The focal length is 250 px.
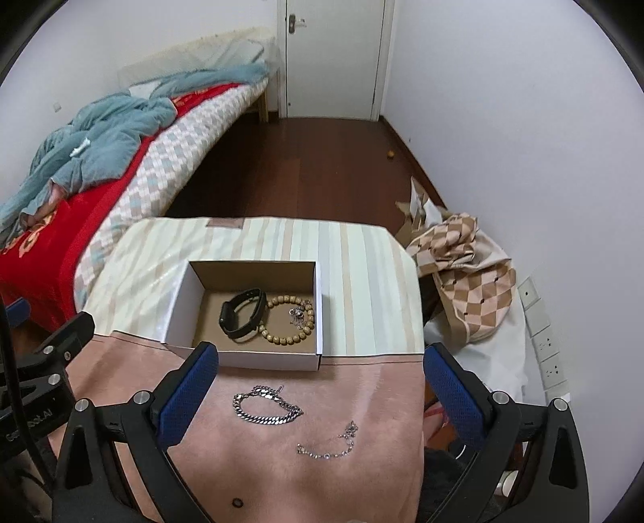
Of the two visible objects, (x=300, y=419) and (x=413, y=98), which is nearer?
(x=300, y=419)

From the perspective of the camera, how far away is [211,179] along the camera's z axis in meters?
1.299

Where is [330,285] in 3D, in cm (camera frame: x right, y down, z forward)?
(1.5, 1.8, 36.7)

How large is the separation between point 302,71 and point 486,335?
7.299 ft

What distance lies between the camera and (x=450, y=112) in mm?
899

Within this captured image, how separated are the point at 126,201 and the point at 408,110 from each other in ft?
5.677

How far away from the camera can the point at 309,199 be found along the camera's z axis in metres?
1.206

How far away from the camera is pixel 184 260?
380mm

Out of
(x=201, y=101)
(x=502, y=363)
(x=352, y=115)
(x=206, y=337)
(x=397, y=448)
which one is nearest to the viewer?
(x=397, y=448)

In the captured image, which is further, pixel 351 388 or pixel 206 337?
pixel 206 337

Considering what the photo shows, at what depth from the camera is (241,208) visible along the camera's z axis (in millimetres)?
1142

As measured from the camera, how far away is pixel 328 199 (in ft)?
3.983

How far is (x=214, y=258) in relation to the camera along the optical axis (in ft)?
1.264

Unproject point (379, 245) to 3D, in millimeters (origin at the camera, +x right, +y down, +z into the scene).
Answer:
(100, -46, 407)

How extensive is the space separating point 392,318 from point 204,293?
278 millimetres

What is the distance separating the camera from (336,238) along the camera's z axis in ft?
1.379

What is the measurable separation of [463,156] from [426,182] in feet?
1.293

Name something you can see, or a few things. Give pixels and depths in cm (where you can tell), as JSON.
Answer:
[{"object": "thin silver chain", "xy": [327, 456]}, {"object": "wooden bead bracelet", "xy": [288, 340]}, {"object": "thick silver chain bracelet", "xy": [264, 410]}, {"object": "black fitness band", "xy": [238, 314]}, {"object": "small black ring", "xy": [238, 501]}, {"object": "table", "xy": [362, 281], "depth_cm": 37.1}]
